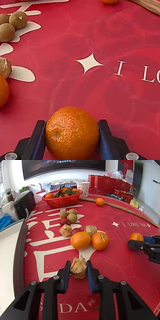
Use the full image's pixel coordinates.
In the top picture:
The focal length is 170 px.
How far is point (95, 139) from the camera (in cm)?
9.8
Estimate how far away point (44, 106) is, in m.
0.149
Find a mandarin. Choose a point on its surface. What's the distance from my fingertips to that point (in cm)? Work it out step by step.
Where the fingertips would meet: at (73, 128), depth ≈ 12.9 cm
Mandarin: at (73, 135), depth ≈ 9.5 cm
Forward = object depth − fingertip depth = 9.5 − 12.9 = -3.4 cm
Right of the fingertips ≈ 0.0 cm
Down from the fingertips ≈ -0.5 cm
Distance = √(forward² + right² + down²) = √((-3.4)² + 0.0² + (-0.5)²) = 3.4 cm
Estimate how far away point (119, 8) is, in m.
0.222
